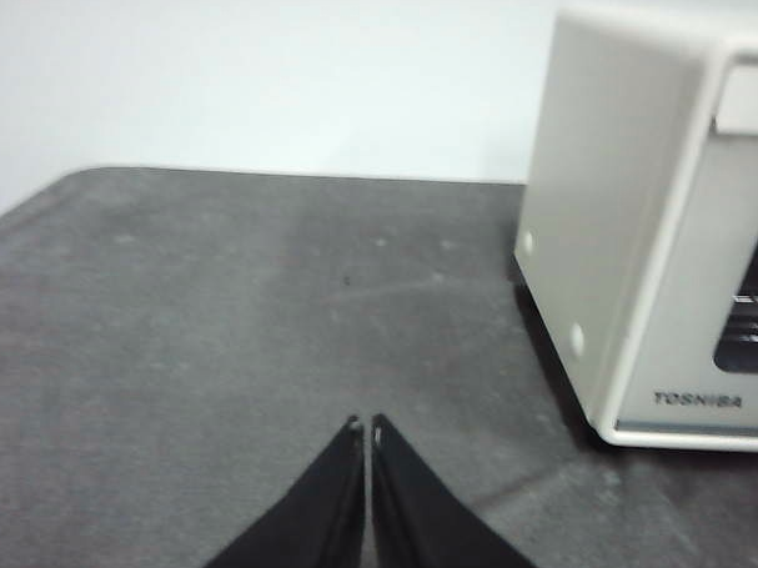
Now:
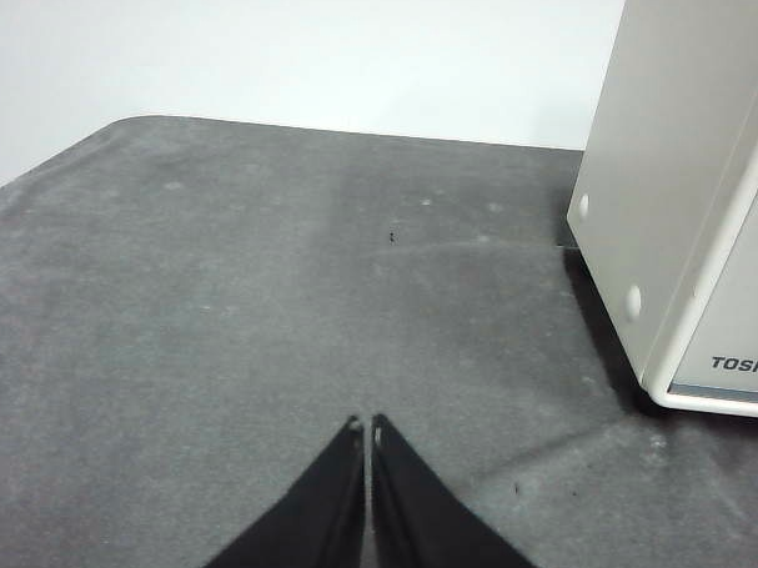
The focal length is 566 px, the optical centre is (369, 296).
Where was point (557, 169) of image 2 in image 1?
[505, 203]
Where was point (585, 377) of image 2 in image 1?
[538, 416]
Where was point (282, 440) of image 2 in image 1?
[237, 503]
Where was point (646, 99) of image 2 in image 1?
[576, 145]
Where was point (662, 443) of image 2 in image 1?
[615, 480]
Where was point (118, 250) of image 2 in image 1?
[67, 310]
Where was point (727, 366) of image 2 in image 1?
[669, 401]
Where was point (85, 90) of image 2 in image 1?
[34, 144]
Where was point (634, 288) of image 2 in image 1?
[577, 327]
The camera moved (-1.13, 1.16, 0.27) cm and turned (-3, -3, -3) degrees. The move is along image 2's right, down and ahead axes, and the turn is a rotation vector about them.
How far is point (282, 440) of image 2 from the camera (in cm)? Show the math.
Same point in image 1: (237, 503)
Lens distortion: small
Without the rotation = (237, 503) rotated by (3, 3, 3) degrees = (260, 462)
Parallax in x = 260 - 282 = -22 px
Pixels from centre = 260 - 369 = -109 px
Depth = (focal length × move right - pixels from centre × move ahead) / parallax = (566 × (-1.13) - (-109) × 0.27) / (-22) = (-639.58 - (-29.43)) / (-22) = -610.15 / (-22) = 27.7 cm
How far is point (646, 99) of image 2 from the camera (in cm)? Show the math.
Same point in image 1: (576, 145)
Lens distortion: small
Without the rotation = (576, 145) rotated by (3, 3, 3) degrees = (623, 121)
Parallax in x = 623 - 646 = -23 px
Pixels from centre = 623 - 369 = 254 px
Depth = (focal length × move right - pixels from centre × move ahead) / parallax = (566 × (-1.13) - 254 × 0.27) / (-23) = (-639.58 - 68.58) / (-23) = -708.16 / (-23) = 30.8 cm
